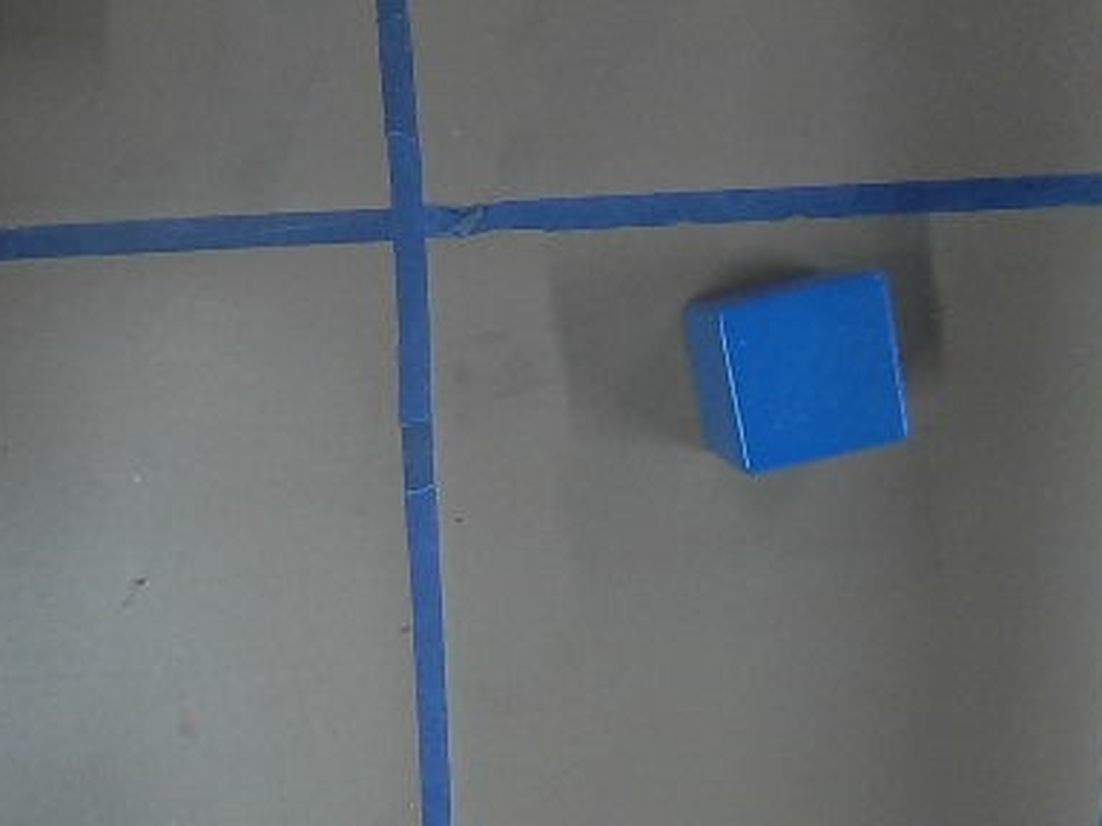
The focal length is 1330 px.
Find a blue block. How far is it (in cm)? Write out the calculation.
Location: (799, 371)
Edge pixels: (697, 389), (898, 355)
Apparent size = √((898 − 697)² + (389 − 355)²) = 204 px
Real size ≈ 5.9 cm
Depth = focal length × real size ÷ apparent size = 1330 × 5.9 ÷ 204 = 38.5 cm
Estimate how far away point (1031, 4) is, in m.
0.41
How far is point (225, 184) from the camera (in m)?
0.41
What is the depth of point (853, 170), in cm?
41.6
